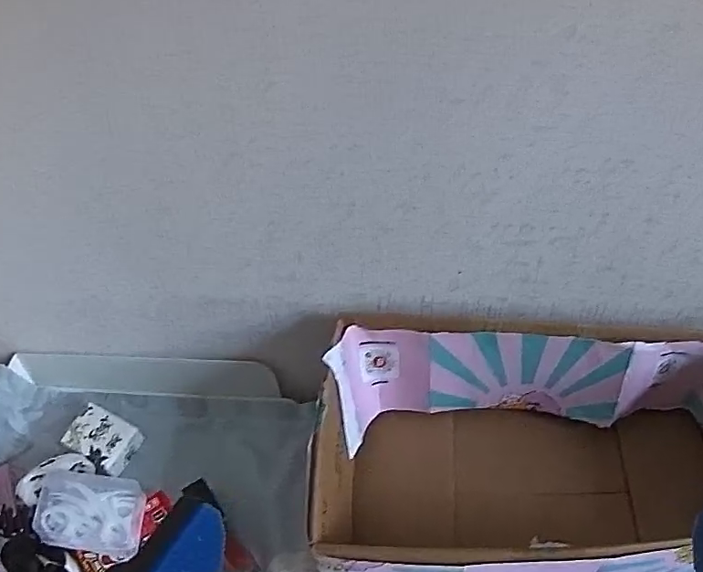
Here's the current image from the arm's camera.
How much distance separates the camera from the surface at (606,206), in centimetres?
33.9 cm, roughly.

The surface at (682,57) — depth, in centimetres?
I'd say 25.8 cm.

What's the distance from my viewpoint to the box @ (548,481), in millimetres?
392 mm from the camera.

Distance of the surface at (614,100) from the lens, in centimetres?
It's roughly 28.6 cm from the lens.

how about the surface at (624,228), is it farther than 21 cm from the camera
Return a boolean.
True

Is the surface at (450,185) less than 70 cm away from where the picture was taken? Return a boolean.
True

